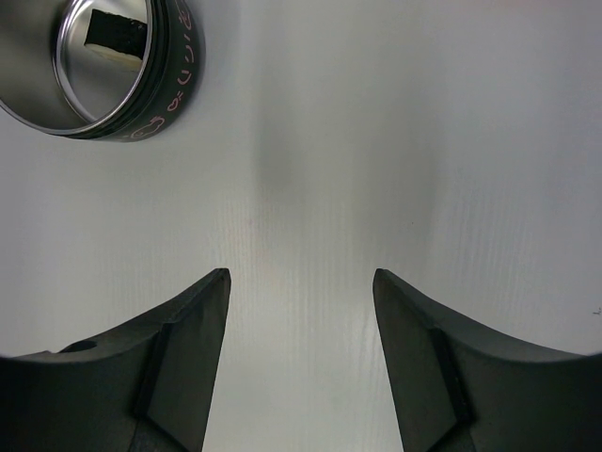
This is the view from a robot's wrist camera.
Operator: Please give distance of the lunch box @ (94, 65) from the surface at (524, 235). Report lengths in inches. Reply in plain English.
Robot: 12.5 inches
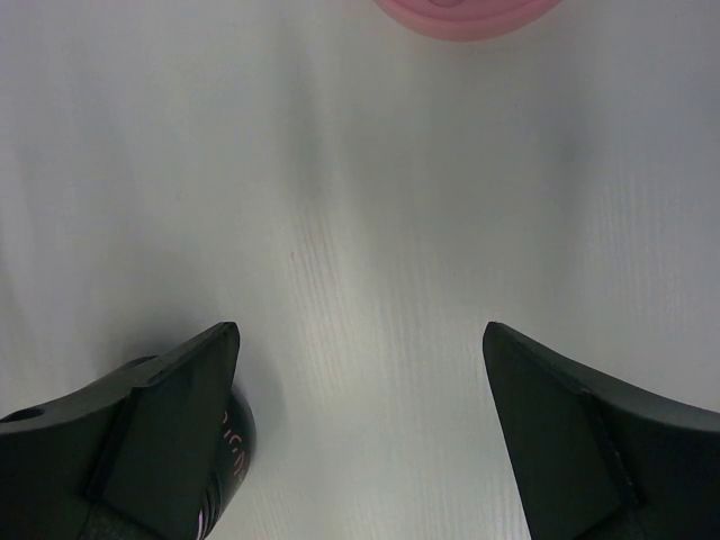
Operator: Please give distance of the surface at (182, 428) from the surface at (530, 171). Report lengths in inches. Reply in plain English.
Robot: 7.4 inches
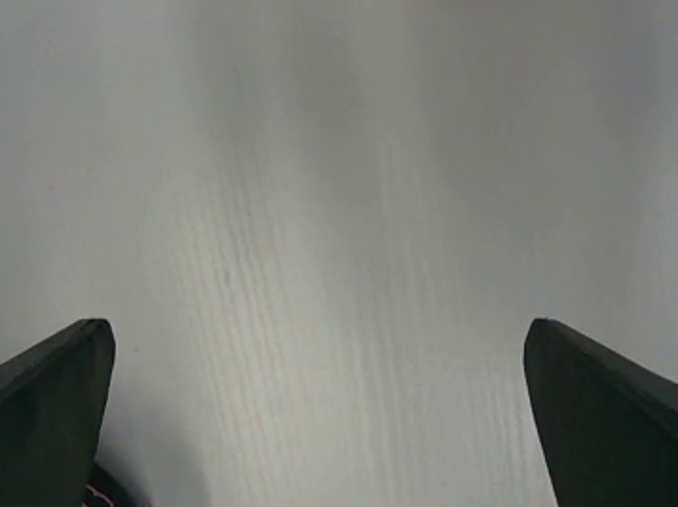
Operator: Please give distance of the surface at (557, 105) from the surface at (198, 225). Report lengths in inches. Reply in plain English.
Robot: 5.4 inches
